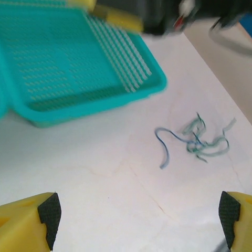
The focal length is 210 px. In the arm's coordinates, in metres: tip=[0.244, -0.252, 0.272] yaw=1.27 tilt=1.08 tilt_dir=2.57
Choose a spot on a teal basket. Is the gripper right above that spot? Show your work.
Teal basket: at (89, 105)
Where the gripper would land: (60, 239)
Offset right in the image: about -0.005 m (measured parallel to the ground, though from here the point appears right of the landing spot)
Offset up in the image: about 0.158 m
Image right, in the arm's axes = (cos(yaw), sin(yaw)) = (cos(1.27), sin(1.27)) = (0.296, 0.955)
Image up, in the arm's axes = (-sin(yaw), cos(yaw)) = (-0.955, 0.296)
Move = offset right * image right + offset up * image up = -0.005 * (0.296, 0.955) + 0.158 * (-0.955, 0.296) = (-0.152, 0.042) m
New position = tip + move = (0.244, -0.252) + (-0.152, 0.042) = (0.092, -0.210) m
Distance to move = sqrt((-0.152)^2 + 0.042^2) = 0.158 m
Lined up (within 0.02 m)? 0.158 >= 0.02, so no
